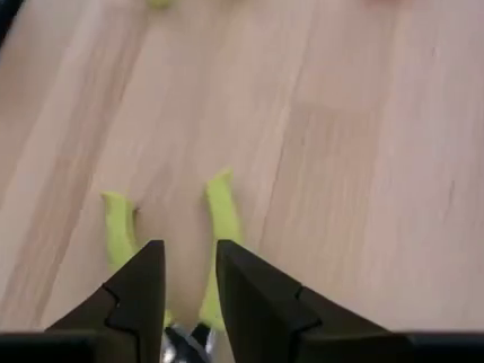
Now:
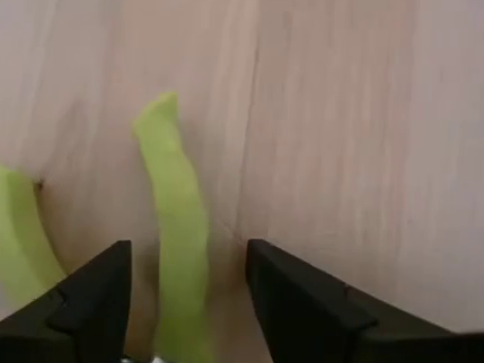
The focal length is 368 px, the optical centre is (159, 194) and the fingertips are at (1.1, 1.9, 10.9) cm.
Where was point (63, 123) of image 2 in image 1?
[156, 176]
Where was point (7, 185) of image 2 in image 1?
[125, 204]
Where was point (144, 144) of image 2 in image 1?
[211, 197]
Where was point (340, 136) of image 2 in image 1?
[325, 208]
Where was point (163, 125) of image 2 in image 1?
[222, 187]
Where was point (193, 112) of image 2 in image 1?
[239, 181]
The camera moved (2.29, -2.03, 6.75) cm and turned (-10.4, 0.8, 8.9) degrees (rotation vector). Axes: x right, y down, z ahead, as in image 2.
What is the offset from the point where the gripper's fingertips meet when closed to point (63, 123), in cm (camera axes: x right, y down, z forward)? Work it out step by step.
Same point in image 1: (156, 176)
Lens distortion: small
Without the rotation = (156, 176) rotated by (10.4, -0.8, -8.9) degrees = (143, 109)
Disparity in x = 143 - 63 = 80 px
Pixels from centre = 143 - 159 = -16 px
Depth = (focal length * move right - pixels from centre * move ahead) / disparity = (368 * 2.29 - (-16) * 6.75) / 80 = (842.72 - (-108)) / 80 = 950.72 / 80 = 11.9 cm
Right of the camera = (x - centre x) * depth / focal length = (63 - 159) * 11.9 / 368 = -3.1 cm
Down from the camera = (y - centre y) * depth / focal length = (123 - 194) * 11.9 / 368 = -2.3 cm
Offset = (right, down, depth) - fingertips = (-3.1, -2.3, 11.9) - (1.1, 1.9, 10.9) = (-4.2, -4.2, 1.0) cm
If I closed now, would that point be between the fingertips? no
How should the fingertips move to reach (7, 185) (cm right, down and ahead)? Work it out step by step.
Same point in image 1: (125, 204)
Lens distortion: small
Without the rotation = (125, 204) rotated by (10.4, -0.8, -8.9) degrees = (116, 143)
Disparity in x = 116 - 7 = 109 px
Pixels from centre = 116 - 159 = -43 px
Depth = (focal length * move right - pixels from centre * move ahead) / disparity = (368 * 2.29 - (-43) * 6.75) / 109 = (842.72 - (-290.25)) / 109 = 1132.97 / 109 = 10.4 cm
Right of the camera = (x - centre x) * depth / focal length = (7 - 159) * 10.4 / 368 = -4.3 cm
Down from the camera = (y - centre y) * depth / focal length = (185 - 194) * 10.4 / 368 = -0.3 cm
Offset = (right, down, depth) - fingertips = (-4.3, -0.3, 10.4) - (1.1, 1.9, 10.9) = (-5.4, -2.2, -0.5) cm
If I closed now, would that point be between the fingertips? no
